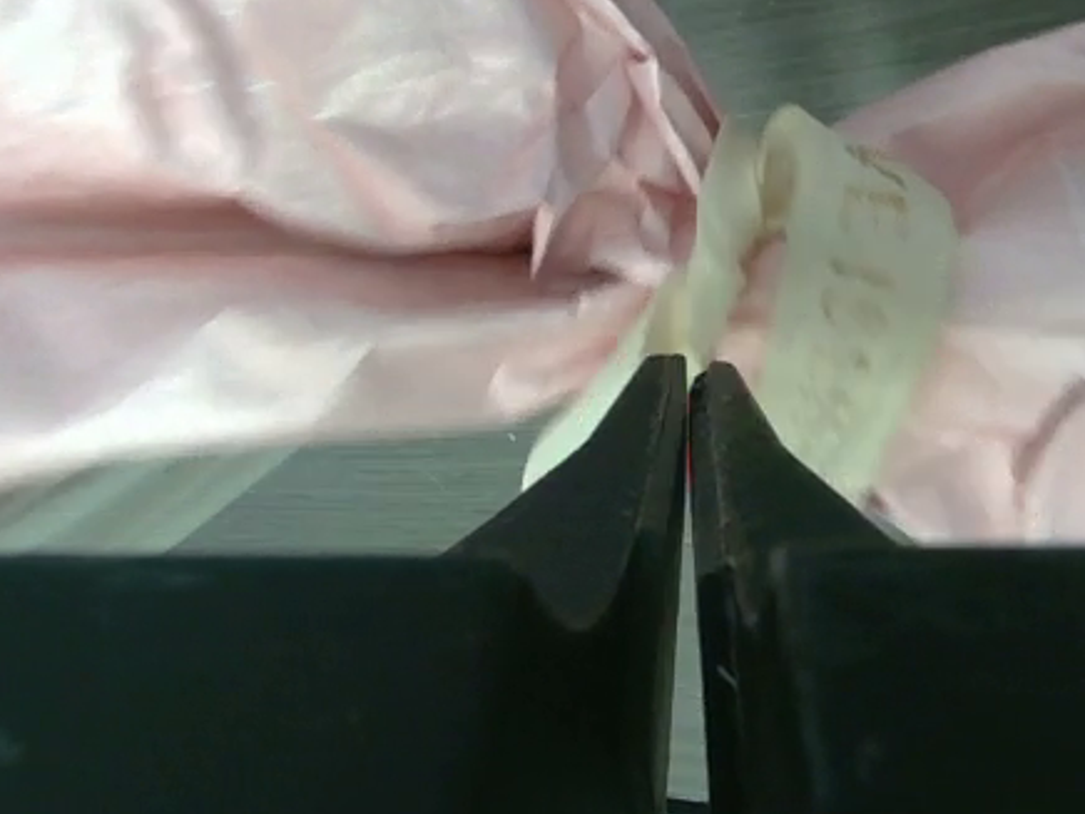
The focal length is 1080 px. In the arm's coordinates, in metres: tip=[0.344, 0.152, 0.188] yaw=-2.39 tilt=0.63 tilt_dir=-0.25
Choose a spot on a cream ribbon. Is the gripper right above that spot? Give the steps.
Cream ribbon: pixel (785, 190)
Going straight down, the gripper lands at: (915, 111)
Error right in the image ~ 0.008 m (measured in the arm's xy plane; from this camera angle, the point appears left of the landing spot)
Error up in the image ~ 0.022 m (measured in the arm's xy plane; from this camera angle, the point appears below the landing spot)
Image right, in the arm's axes = (cos(yaw), sin(yaw)) = (cos(-2.39), sin(-2.39)) = (-0.731, -0.683)
Image up, in the arm's axes = (-sin(yaw), cos(yaw)) = (0.683, -0.731)
Move = error right * image right + error up * image up = 0.008 * (-0.731, -0.683) + 0.022 * (0.683, -0.731) = (0.009, -0.022) m
New position = tip + move = (0.344, 0.152) + (0.009, -0.022) = (0.353, 0.130) m
Length of the move = sqrt(0.009**2 + (-0.022)**2) = 0.024 m
Lined up (within 0.02 m)? 0.024 >= 0.02, so no
